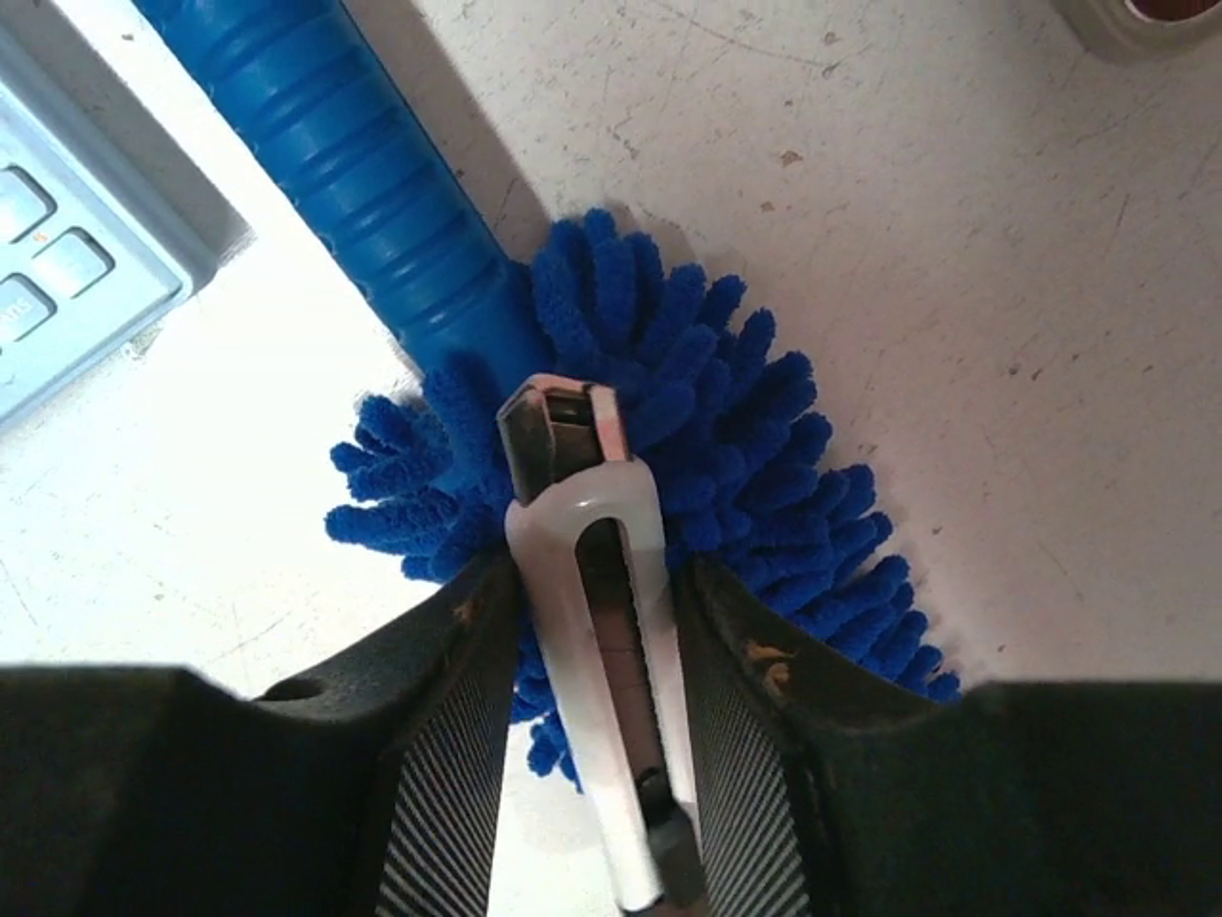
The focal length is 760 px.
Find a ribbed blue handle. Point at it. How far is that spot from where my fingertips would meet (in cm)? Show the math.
Where the fingertips would meet: at (601, 555), depth ≈ 14.9 cm
Ribbed blue handle: at (291, 71), depth ≈ 10.3 cm
Ahead = object depth - fingertip depth = 10.3 - 14.9 = -4.6 cm
Right of the fingertips ≈ -4.2 cm
Down from the fingertips ≈ -7.2 cm
Straight-line distance = sqrt(ahead^2 + right^2 + down^2) = sqrt((-4.6)^2 + (-4.2)^2 + (-7.2)^2) = 9.5 cm
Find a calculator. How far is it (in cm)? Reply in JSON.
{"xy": [100, 256], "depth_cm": 11.9}
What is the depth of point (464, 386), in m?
0.127
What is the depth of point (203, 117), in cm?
12.5
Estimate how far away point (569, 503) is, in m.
0.121
